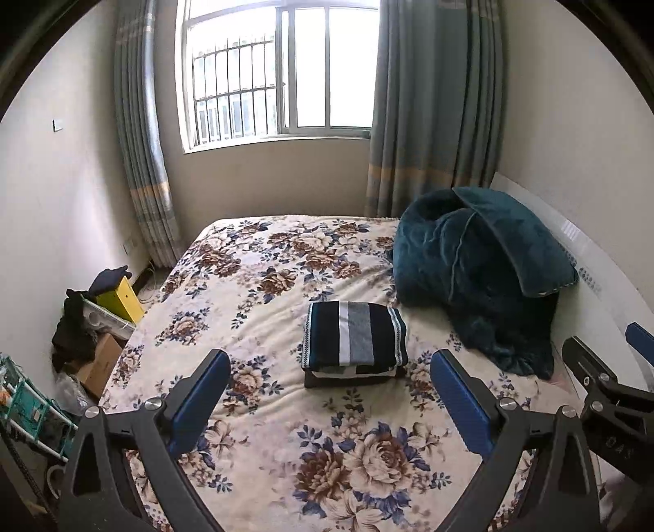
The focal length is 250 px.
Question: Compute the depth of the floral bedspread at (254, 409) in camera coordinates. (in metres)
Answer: 0.691 metres

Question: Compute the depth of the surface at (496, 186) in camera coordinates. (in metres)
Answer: 1.369 metres

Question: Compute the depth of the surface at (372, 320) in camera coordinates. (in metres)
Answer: 0.798 metres

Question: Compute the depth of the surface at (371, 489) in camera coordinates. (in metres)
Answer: 0.494 metres

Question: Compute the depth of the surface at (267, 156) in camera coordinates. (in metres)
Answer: 1.577 metres

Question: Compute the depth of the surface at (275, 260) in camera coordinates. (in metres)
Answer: 1.291 metres

